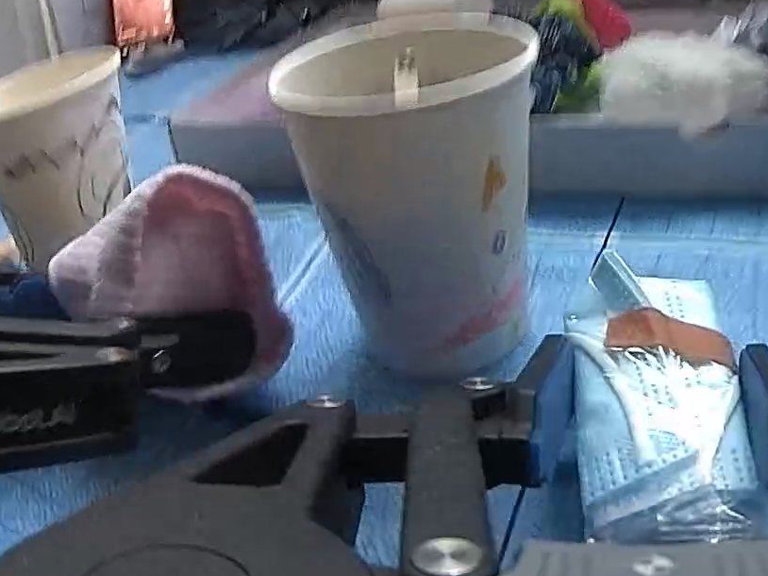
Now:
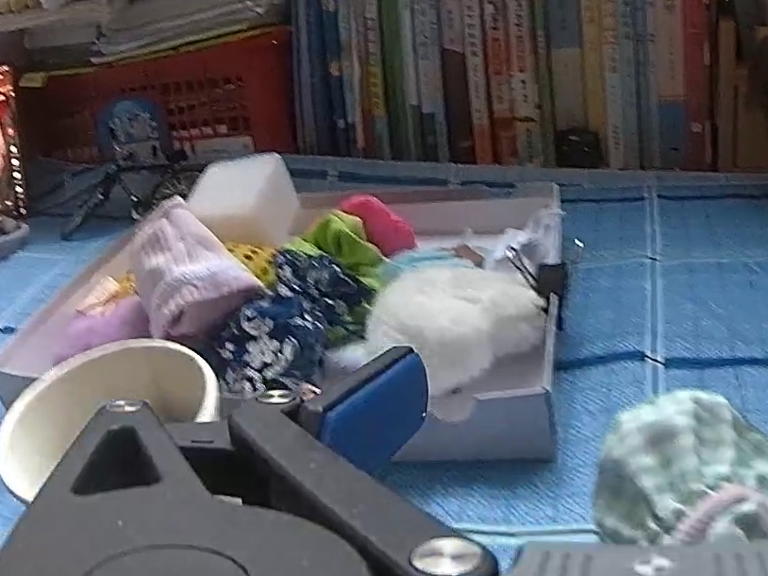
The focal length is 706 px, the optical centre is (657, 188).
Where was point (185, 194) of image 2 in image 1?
[357, 12]
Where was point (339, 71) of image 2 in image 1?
out of view
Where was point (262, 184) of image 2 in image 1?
out of view
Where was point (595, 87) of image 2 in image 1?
out of view
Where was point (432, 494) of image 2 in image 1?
[676, 217]
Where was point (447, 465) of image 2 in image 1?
[687, 196]
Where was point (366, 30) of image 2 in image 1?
out of view
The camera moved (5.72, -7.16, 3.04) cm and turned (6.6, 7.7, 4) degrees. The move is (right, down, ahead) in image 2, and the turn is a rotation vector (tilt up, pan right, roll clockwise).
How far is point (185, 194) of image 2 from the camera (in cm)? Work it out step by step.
Same point in image 1: (357, 12)
Lens distortion: too large to triangulate
Depth by eye ~ 48.8 cm
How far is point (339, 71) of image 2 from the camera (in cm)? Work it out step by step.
Same point in image 1: out of view, so can't triangulate
Depth by eye ~ 54.2 cm
